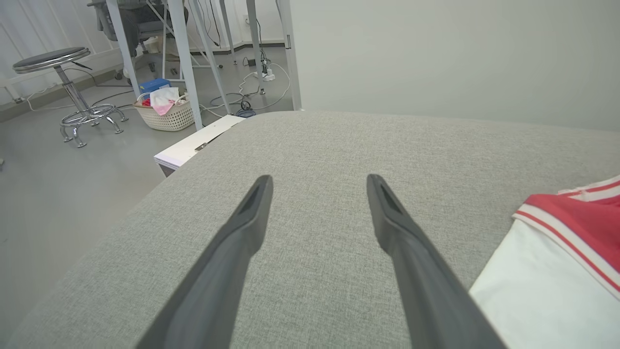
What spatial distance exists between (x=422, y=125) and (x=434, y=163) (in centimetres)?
11.1

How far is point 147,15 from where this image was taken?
6.435 feet

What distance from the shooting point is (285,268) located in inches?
7.79

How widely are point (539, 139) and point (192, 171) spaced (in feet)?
1.60

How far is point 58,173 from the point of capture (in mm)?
1068

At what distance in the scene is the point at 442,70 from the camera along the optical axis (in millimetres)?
552

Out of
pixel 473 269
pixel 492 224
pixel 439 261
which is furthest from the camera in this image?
pixel 492 224

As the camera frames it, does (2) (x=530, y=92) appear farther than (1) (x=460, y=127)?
Yes

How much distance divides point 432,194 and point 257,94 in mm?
1629

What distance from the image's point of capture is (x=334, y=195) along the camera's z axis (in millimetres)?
255

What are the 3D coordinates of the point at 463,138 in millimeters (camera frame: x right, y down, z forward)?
(212, -40, 320)

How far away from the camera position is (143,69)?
232.7 cm

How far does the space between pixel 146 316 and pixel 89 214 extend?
920mm

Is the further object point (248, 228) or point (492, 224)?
point (492, 224)

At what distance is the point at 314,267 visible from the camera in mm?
196

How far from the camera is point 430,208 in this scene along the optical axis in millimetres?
226

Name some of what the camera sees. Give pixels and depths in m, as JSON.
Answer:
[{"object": "stool", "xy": [67, 84], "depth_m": 1.156}, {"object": "wicker basket", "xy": [169, 121], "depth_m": 1.197}]

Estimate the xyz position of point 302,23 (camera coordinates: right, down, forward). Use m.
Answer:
(-0.017, -0.368, 0.597)
